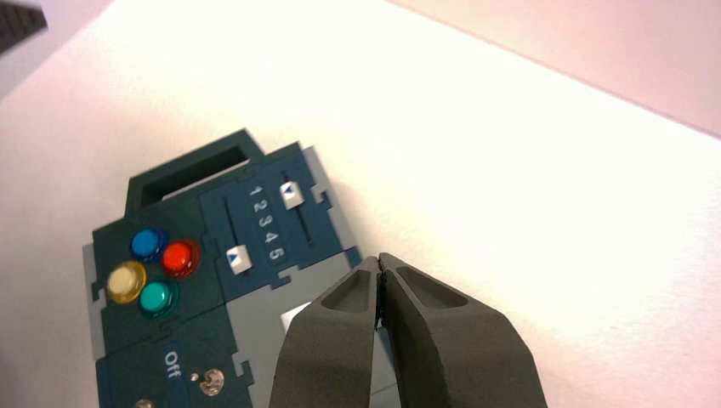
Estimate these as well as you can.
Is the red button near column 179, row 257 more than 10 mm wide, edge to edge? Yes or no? Yes
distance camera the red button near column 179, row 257 About 28.4 cm from the camera.
